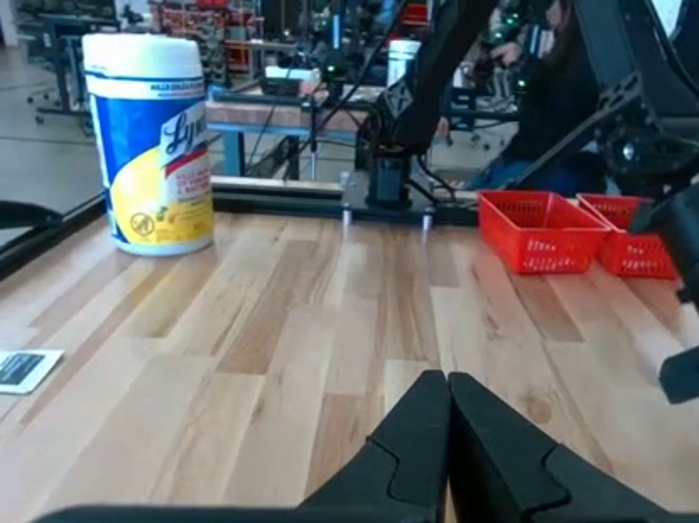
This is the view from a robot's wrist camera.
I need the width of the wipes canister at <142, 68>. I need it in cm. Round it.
10 cm.
